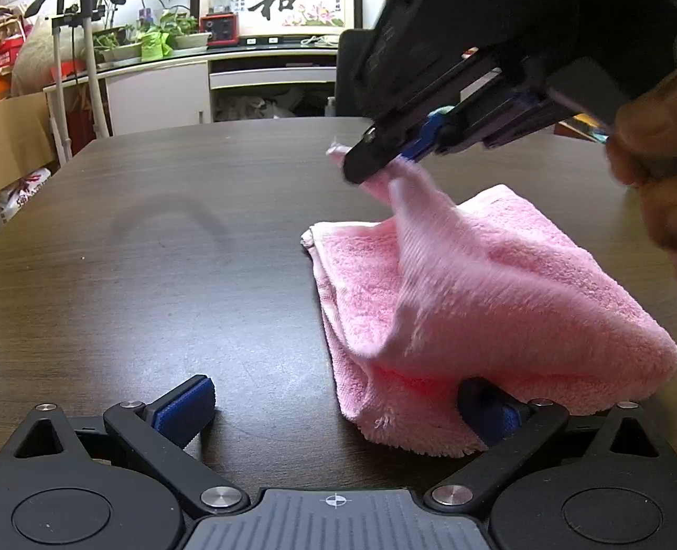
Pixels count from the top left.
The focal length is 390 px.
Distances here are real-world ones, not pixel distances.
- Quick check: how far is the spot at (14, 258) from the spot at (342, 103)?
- Best guess: 1188mm.
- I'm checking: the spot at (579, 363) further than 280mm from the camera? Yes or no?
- No
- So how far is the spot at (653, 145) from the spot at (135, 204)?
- 353mm
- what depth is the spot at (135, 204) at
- Its depth is about 309mm.
